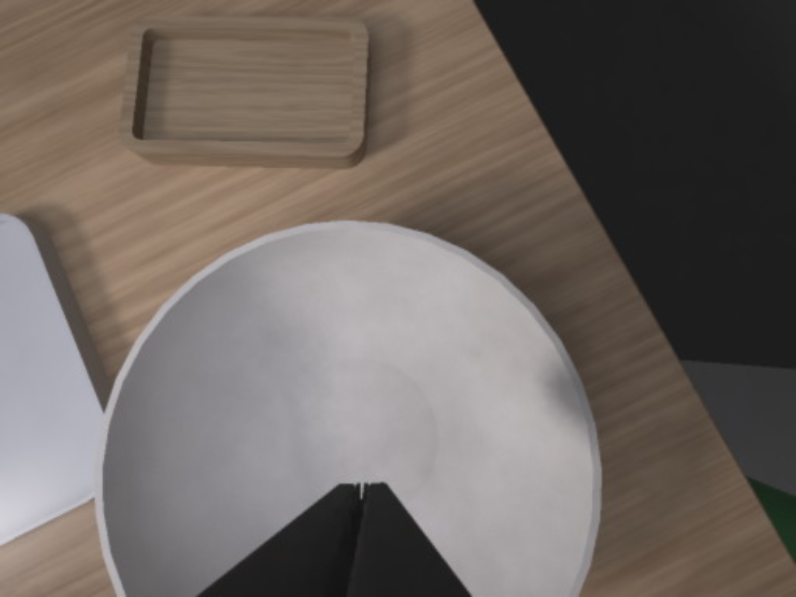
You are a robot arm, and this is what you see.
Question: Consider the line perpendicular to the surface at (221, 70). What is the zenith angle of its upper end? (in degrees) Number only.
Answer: 0

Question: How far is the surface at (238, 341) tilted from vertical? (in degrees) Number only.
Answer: 50

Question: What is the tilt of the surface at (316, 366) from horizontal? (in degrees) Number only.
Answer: 5

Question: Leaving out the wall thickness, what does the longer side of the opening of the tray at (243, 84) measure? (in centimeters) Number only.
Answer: 11.2

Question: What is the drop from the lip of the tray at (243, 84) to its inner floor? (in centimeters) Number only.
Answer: 0.8

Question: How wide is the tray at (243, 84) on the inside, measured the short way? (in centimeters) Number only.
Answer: 6.1

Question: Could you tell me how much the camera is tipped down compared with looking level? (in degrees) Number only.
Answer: 84

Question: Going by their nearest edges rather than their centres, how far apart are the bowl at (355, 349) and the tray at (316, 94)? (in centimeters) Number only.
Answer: 5.3

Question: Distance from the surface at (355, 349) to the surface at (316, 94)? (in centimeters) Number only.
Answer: 13.5

